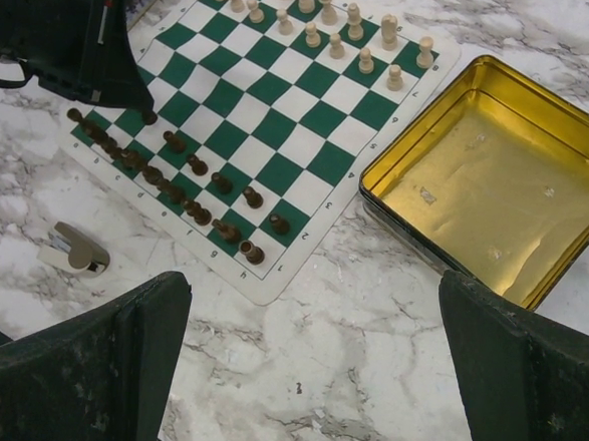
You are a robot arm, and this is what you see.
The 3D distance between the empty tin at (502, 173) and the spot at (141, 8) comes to 0.47 m.
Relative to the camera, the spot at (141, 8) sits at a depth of 0.56 m.
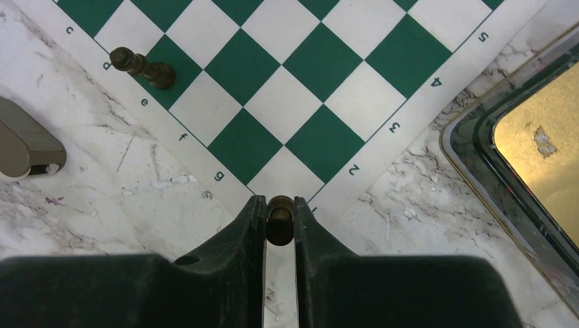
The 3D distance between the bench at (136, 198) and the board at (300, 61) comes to 0.15 m.
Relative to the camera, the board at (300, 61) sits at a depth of 0.19 m.
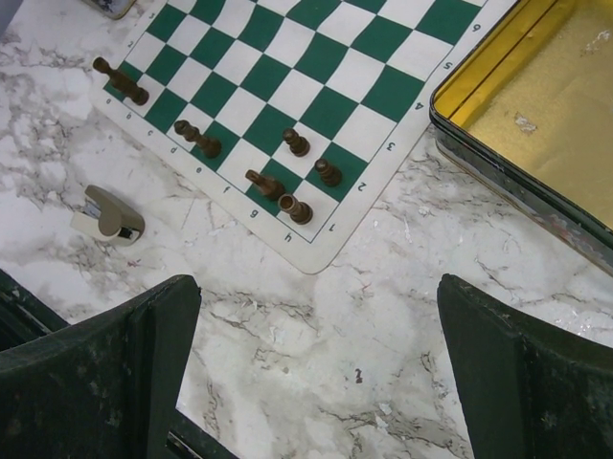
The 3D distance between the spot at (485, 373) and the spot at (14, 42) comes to 0.64 m.
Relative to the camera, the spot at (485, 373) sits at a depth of 0.10 m.
